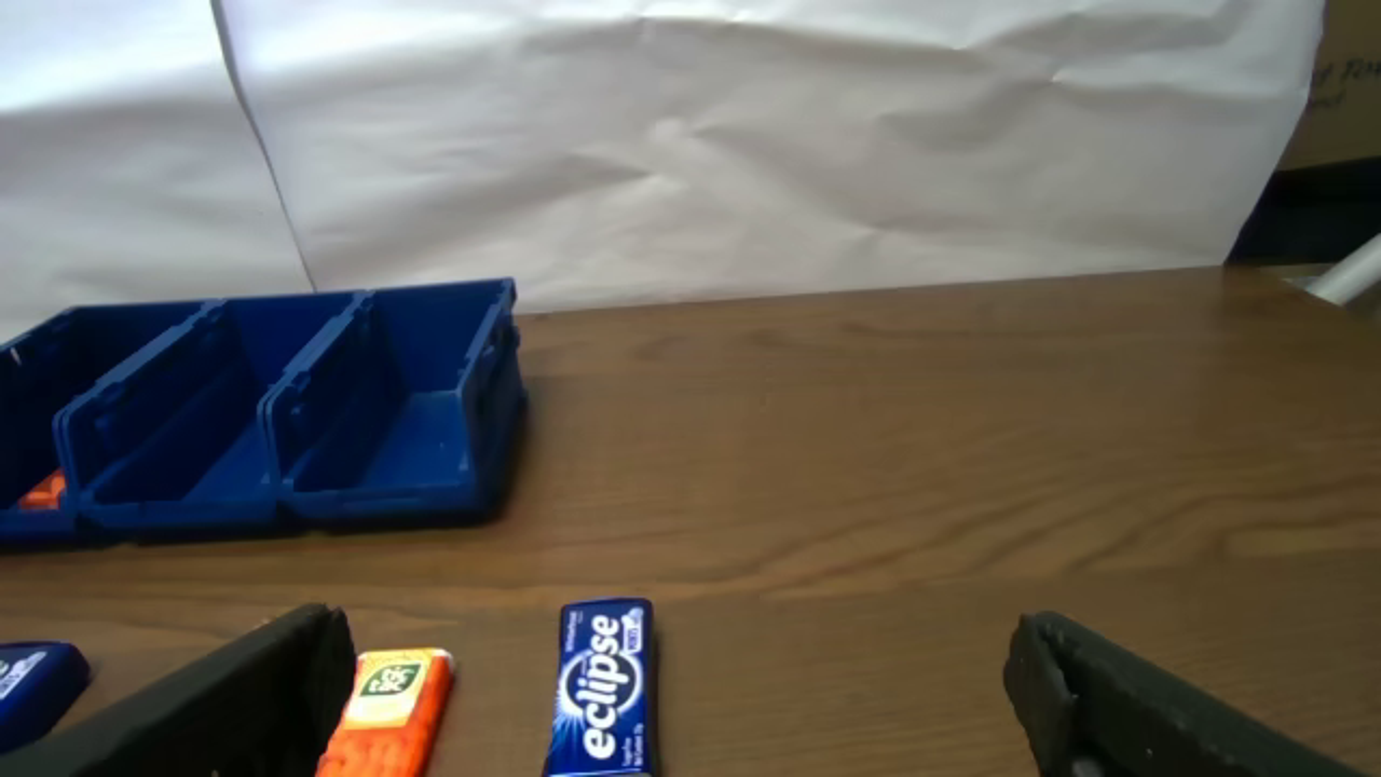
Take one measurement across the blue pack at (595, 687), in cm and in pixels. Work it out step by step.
True size ≈ 3.6 cm
Edges: (557, 687), (654, 687)
Size in the image = 654 − 557 = 97 px
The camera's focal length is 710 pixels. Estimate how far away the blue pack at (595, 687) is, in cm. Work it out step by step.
Depth = focal length × true size ÷ size in the image = 710 × 3.6 ÷ 97 = 26.4 cm
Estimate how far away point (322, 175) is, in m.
0.54
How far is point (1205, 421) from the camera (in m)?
0.43
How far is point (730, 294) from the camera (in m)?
0.62
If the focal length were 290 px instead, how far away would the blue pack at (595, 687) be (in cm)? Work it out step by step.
Depth = focal length × true size ÷ size in the image = 290 × 3.6 ÷ 97 = 10.8 cm
